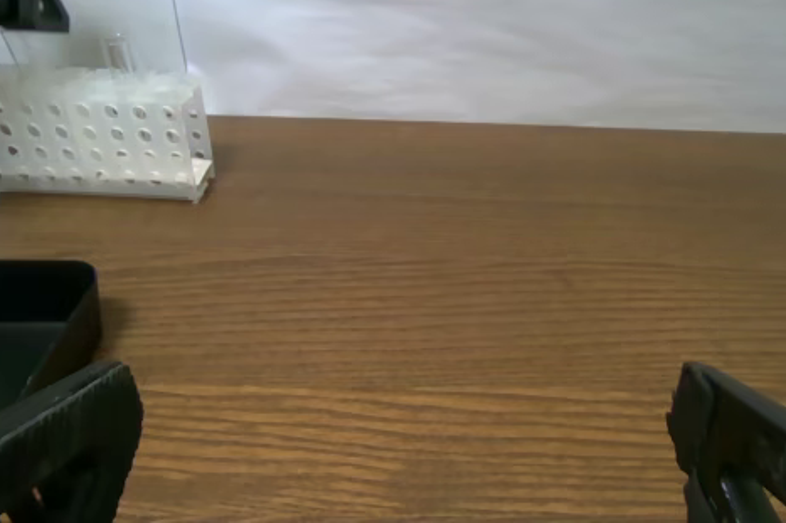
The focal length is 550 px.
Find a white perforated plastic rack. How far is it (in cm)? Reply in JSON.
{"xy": [74, 130], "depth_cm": 42.9}
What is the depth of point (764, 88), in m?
0.605
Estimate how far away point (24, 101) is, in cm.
42.0
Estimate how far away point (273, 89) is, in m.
0.604
